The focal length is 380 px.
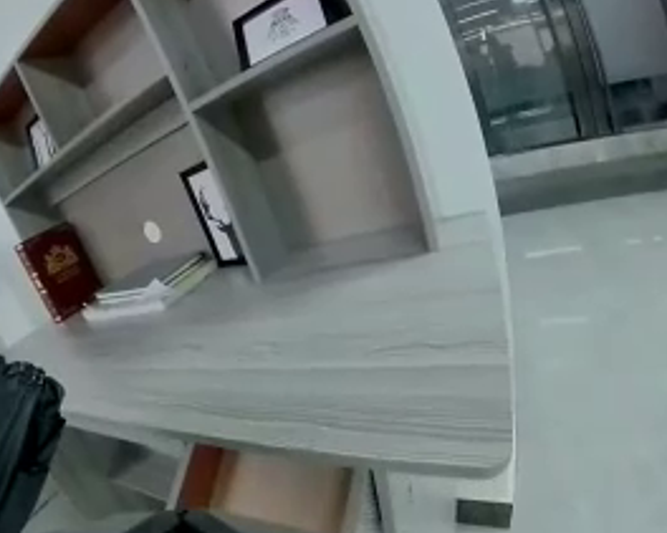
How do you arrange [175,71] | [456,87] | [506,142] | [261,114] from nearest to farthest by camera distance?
1. [175,71]
2. [456,87]
3. [261,114]
4. [506,142]

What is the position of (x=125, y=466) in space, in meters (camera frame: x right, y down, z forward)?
(-0.538, 0.549, 0.836)

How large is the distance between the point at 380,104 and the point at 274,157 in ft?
0.623

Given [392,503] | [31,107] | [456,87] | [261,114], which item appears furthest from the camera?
[31,107]

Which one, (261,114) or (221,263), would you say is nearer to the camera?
(261,114)

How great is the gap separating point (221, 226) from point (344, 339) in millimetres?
439

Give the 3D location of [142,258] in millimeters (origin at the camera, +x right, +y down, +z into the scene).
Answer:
(-443, -29, 829)

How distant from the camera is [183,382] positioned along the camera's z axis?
1.152 feet

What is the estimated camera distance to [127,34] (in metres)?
0.609

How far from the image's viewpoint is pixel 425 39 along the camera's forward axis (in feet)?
1.726

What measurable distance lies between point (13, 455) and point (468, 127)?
635 millimetres

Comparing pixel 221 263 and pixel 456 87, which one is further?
pixel 221 263

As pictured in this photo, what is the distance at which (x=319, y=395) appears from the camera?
0.285 m

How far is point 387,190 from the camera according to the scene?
625mm

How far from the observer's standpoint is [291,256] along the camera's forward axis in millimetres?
672

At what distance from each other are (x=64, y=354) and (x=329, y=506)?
52.1 cm

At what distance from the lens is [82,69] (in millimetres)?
656

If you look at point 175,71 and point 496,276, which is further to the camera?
point 175,71

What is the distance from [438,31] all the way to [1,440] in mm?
653

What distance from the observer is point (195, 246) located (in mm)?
771

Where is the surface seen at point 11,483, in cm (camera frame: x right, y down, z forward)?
(-17.7, 12.6, 14.1)

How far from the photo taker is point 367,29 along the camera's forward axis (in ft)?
1.376

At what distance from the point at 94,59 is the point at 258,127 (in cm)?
39.6
